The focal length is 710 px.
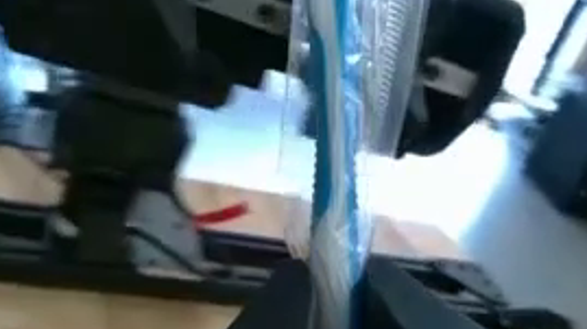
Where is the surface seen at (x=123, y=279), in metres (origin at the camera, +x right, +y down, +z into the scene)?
(-0.120, 0.081, 0.498)

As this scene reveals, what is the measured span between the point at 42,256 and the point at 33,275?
0.014m

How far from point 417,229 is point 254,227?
20.7 cm

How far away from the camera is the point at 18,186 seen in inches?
22.26

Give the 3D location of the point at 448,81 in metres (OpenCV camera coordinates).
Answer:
(0.050, -0.027, 0.232)

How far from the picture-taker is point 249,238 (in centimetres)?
59.4

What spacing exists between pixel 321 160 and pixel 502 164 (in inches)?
139.78

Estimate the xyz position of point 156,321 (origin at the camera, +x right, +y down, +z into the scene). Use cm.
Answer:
(-9.6, 10.9, 49.1)

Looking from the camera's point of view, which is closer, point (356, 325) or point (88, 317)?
point (356, 325)

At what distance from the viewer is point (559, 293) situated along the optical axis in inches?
99.77

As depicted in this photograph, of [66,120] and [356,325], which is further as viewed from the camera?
[66,120]

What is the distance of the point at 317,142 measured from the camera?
105mm

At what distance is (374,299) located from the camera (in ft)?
0.301

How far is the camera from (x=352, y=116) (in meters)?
0.106

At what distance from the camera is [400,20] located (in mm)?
111

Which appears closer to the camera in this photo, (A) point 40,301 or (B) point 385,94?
(B) point 385,94

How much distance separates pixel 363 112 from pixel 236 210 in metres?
0.527

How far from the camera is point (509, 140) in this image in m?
3.840

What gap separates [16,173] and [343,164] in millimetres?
531

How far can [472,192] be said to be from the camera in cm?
305.1
